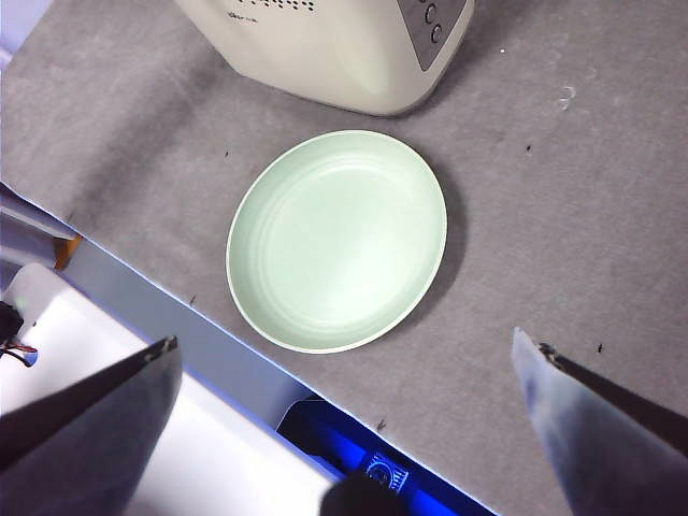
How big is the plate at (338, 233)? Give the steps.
Real size: about 19.7 cm
Opposite edges: (252, 326), (420, 157)
Size in the image = sqrt((420 - 252)^2 + (326 - 157)^2) = 238 px
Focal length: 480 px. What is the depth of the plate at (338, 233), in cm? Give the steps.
Distance = focal length * real size / size in the image = 480 * 19.7 / 238 = 39.7 cm
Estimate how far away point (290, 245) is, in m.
0.441
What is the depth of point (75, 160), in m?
0.593
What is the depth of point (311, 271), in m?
0.425
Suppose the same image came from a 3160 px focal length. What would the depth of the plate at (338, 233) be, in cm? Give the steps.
Distance = focal length * real size / size in the image = 3160 * 19.7 / 238 = 261.6 cm
